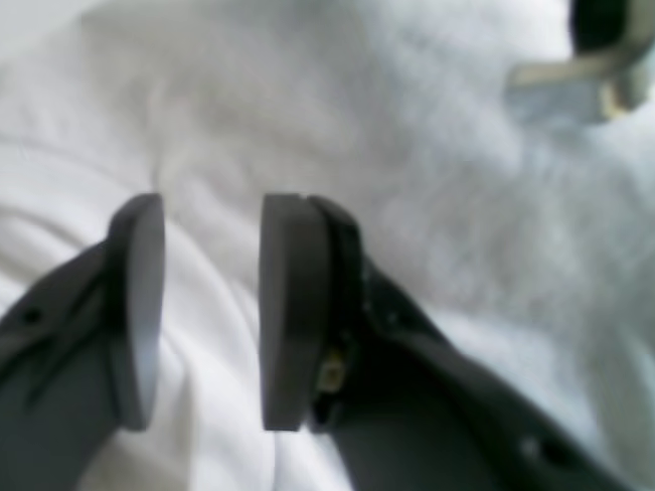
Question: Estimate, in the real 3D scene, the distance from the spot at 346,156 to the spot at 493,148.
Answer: Around 0.047 m.

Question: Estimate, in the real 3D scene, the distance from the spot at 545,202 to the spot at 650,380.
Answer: Around 0.062 m.

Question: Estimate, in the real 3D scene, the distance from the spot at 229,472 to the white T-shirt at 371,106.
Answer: Around 0.130 m.

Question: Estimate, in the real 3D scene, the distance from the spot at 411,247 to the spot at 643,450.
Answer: Around 0.091 m.

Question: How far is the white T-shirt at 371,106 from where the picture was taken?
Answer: That's 0.197 m.

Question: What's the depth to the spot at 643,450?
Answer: 0.183 m or so.

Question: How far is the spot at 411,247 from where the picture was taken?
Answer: 0.188 m, roughly.

